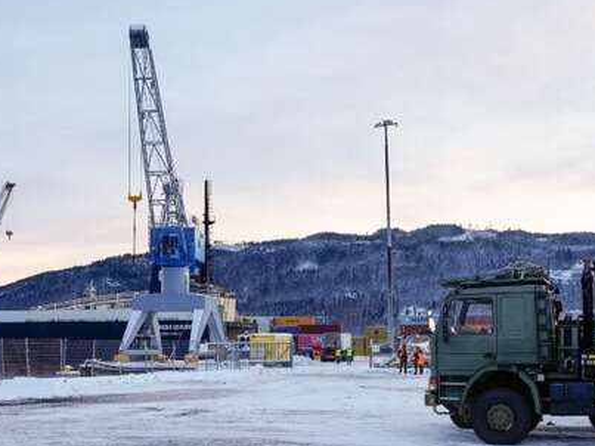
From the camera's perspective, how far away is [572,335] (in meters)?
13.5

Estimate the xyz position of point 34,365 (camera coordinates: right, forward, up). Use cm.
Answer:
(-1827, 4820, -999)

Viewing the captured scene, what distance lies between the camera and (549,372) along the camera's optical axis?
13.3m

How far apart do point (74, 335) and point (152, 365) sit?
2145 centimetres

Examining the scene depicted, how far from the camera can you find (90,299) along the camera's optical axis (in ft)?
233

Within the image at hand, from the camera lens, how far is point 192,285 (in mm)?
76574

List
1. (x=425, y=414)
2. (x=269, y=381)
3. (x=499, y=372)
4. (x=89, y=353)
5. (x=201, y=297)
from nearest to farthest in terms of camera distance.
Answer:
(x=499, y=372) → (x=425, y=414) → (x=269, y=381) → (x=89, y=353) → (x=201, y=297)

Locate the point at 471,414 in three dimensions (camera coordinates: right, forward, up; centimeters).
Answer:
(327, 1340, -364)

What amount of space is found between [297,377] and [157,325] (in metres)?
21.4

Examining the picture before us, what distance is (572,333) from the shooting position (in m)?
13.5

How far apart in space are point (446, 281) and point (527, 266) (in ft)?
5.04

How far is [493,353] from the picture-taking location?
1340 centimetres

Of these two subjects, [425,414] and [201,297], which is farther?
[201,297]

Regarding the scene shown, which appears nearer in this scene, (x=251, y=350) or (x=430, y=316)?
(x=430, y=316)

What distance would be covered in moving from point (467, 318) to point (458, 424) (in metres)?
2.13

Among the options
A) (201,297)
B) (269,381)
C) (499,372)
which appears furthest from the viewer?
(201,297)

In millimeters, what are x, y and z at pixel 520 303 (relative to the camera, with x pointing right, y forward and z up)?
(4140, 13511, -1553)

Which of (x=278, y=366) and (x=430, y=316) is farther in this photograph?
(x=278, y=366)

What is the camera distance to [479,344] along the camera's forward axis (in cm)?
1349

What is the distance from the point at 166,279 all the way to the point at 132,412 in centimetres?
4440

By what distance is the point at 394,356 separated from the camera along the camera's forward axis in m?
50.9

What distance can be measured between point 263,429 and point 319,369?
32596 millimetres

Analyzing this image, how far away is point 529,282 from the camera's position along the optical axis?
13.7m
